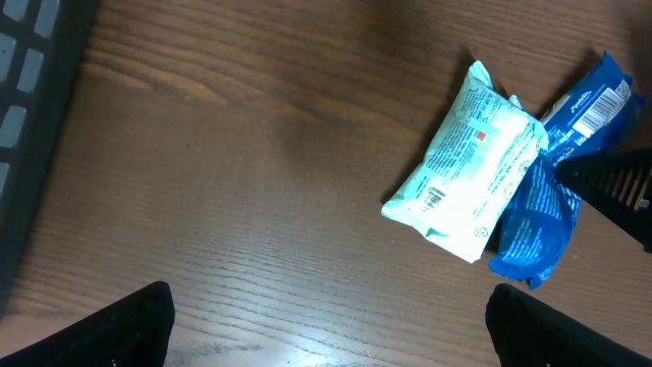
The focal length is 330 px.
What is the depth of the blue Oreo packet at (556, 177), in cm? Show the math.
Real size ≈ 18.2 cm
Edges: (503, 276), (617, 66)
Apparent size = √((617 − 503)² + (276 − 66)²) = 239 px
Depth = focal length × real size / apparent size = 330 × 18.2 / 239 = 25.1 cm
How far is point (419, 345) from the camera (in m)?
0.27
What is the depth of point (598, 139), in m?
0.25
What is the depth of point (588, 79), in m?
0.26
